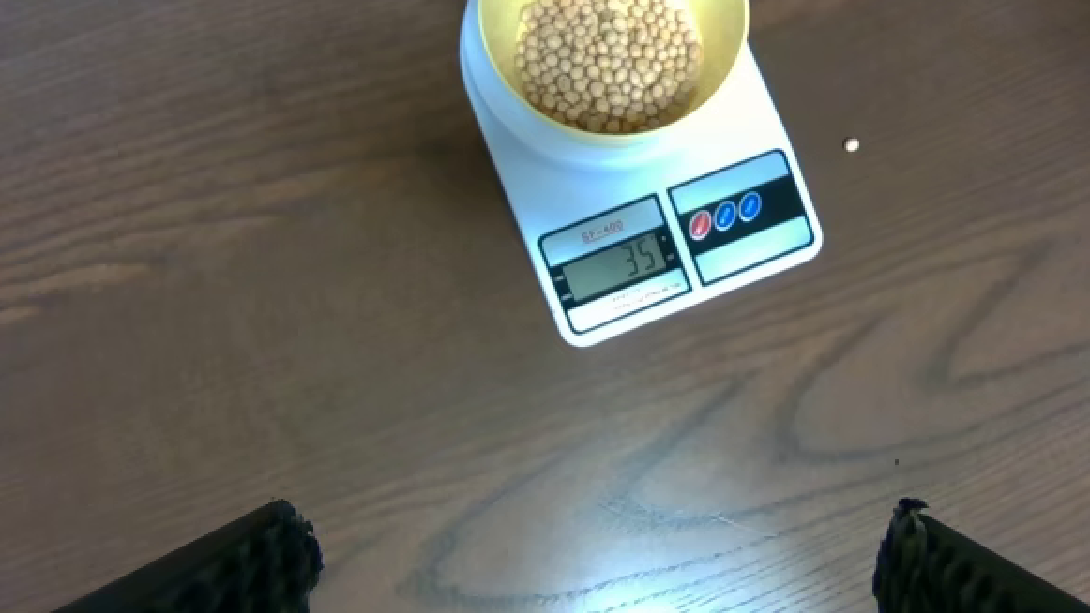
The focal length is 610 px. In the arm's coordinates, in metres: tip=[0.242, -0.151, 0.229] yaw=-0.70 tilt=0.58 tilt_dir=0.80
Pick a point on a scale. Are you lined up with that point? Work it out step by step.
Scale: pixel (663, 220)
Going straight down, the gripper lands at: (579, 447)
Gap right in the picture ≈ 0.041 m
Gap up in the picture ≈ 0.120 m
Picture right, in the arm's axes = (cos(yaw), sin(yaw)) = (cos(-0.70), sin(-0.70)) = (0.765, -0.644)
Picture up, in the arm's axes = (-sin(yaw), cos(yaw)) = (0.644, 0.765)
Move = gap right * picture right + gap up * picture up = 0.041 * (0.765, -0.644) + 0.120 * (0.644, 0.765) = (0.109, 0.065) m
New position = tip + move = (0.242, -0.151) + (0.109, 0.065) = (0.351, -0.086) m
Distance to move = sqrt(0.109^2 + 0.065^2) = 0.127 m
Lined up (within 0.02 m)? 0.127 >= 0.02, so no
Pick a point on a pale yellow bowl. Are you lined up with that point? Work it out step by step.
Pale yellow bowl: pixel (730, 29)
Going straight down, the gripper lands at: (579, 447)
Gap right in the picture ≈ 0.065 m
Gap up in the picture ≈ 0.196 m
Picture right, in the arm's axes = (cos(yaw), sin(yaw)) = (cos(-0.70), sin(-0.70)) = (0.765, -0.644)
Picture up, in the arm's axes = (-sin(yaw), cos(yaw)) = (0.644, 0.765)
Move = gap right * picture right + gap up * picture up = 0.065 * (0.765, -0.644) + 0.196 * (0.644, 0.765) = (0.176, 0.108) m
New position = tip + move = (0.242, -0.151) + (0.176, 0.108) = (0.418, -0.043) m
Distance to move = sqrt(0.176^2 + 0.108^2) = 0.206 m
Lined up (within 0.02 m)? 0.206 >= 0.02, so no
